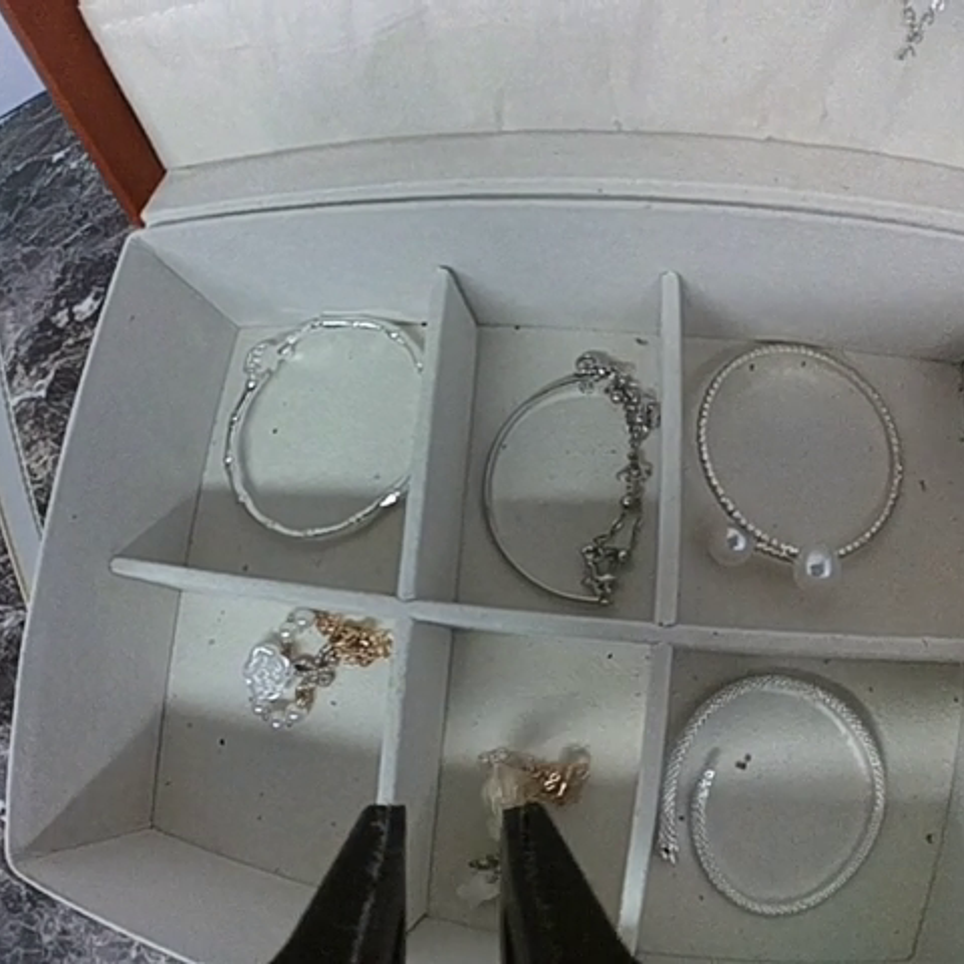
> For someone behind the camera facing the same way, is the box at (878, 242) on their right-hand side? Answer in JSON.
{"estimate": "yes"}
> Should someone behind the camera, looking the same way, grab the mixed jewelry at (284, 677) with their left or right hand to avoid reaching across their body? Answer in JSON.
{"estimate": "left"}
